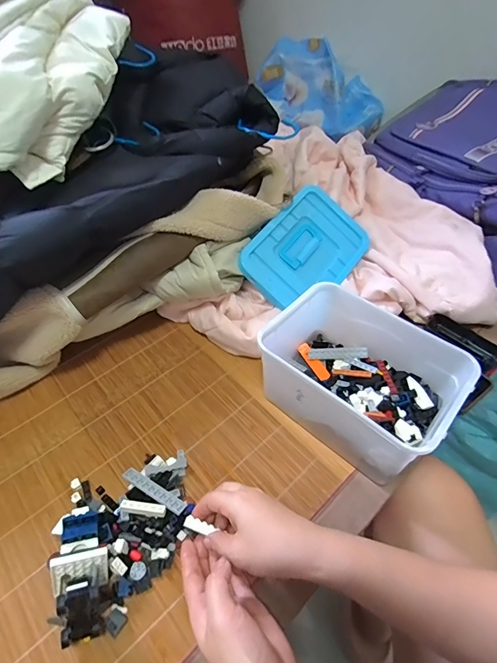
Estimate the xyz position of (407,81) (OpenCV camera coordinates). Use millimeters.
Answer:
(441, -691, 1019)

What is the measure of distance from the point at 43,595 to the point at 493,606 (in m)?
0.397

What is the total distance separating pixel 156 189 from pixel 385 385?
1.226ft

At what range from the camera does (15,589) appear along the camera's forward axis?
36.2 centimetres

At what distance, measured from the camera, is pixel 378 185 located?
2.257 ft

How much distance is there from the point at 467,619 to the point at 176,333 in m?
0.465

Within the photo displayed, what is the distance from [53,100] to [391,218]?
55.0cm

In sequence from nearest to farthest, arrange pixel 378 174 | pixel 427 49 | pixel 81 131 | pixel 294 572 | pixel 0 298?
pixel 294 572
pixel 0 298
pixel 81 131
pixel 378 174
pixel 427 49

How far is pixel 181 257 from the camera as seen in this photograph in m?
0.507

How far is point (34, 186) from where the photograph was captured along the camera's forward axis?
1.521 ft

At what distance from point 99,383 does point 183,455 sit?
0.169 m

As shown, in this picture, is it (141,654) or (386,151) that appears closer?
(141,654)

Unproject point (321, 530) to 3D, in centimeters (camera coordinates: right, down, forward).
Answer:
(6.5, 17.7, 32.8)

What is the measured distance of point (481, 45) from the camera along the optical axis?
0.765 metres

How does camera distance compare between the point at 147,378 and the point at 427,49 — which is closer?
the point at 147,378

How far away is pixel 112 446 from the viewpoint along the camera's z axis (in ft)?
1.517

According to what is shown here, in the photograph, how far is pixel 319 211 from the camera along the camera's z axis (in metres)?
0.613

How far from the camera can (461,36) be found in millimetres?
805

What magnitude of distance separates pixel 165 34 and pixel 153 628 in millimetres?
1281

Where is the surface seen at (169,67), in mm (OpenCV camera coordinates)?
(-136, -456, 637)

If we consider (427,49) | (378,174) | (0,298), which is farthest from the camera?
(427,49)

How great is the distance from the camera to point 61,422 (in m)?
0.483

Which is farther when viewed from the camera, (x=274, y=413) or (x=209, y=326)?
(x=209, y=326)
